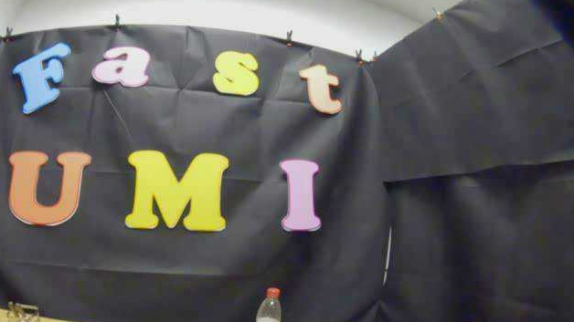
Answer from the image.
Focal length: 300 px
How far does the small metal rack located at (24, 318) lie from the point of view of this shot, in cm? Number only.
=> 37.9
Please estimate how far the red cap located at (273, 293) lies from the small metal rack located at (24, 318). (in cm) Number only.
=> 64.4
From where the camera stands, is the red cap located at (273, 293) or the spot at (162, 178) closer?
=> red cap located at (273, 293)
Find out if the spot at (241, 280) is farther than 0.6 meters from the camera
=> yes
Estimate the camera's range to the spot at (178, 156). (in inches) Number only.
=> 39.3
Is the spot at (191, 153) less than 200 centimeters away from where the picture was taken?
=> yes
